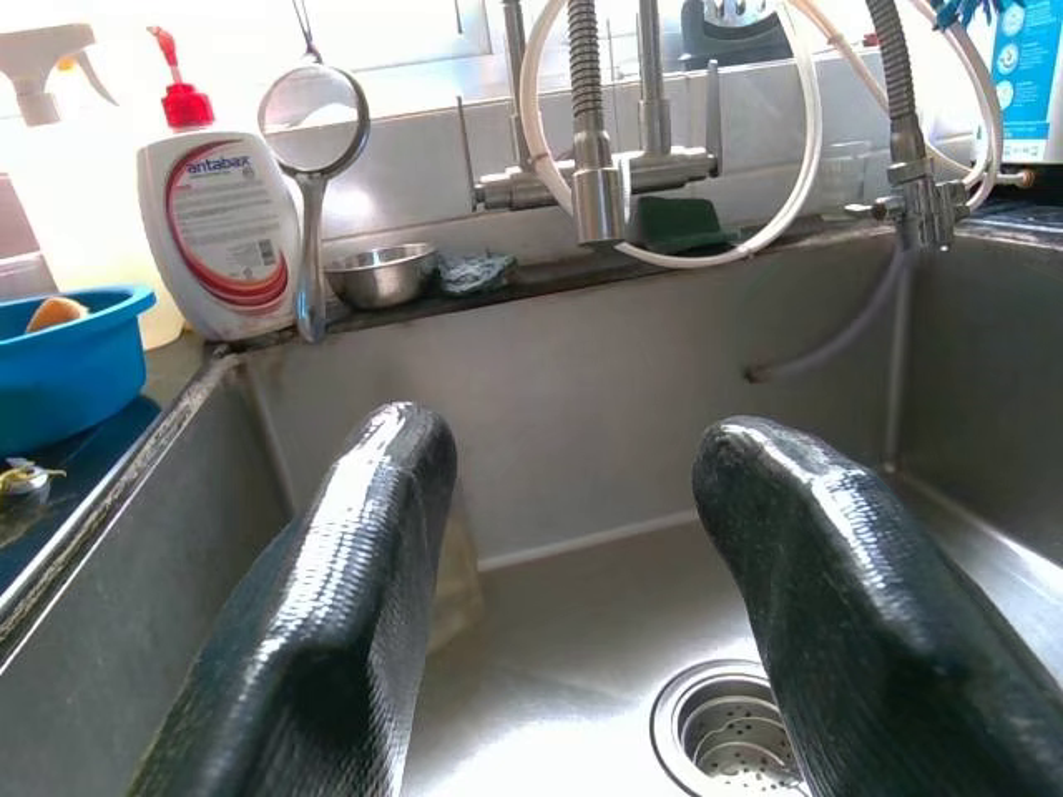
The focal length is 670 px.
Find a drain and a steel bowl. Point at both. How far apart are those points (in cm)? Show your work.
Drain: pixel (718, 731), depth ≈ 42.3 cm
Steel bowl: pixel (377, 278), depth ≈ 47.9 cm
Gap across the image ≈ 37.5 cm
Depth gap = 47.9 - 42.3 = 5.6 cm
Distance = √(gap across the image² + depth gap²) = √(37.5² + 5.6²) = 37.9 cm
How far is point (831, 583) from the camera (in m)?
0.065
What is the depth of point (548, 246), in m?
0.540
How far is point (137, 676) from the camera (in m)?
0.249
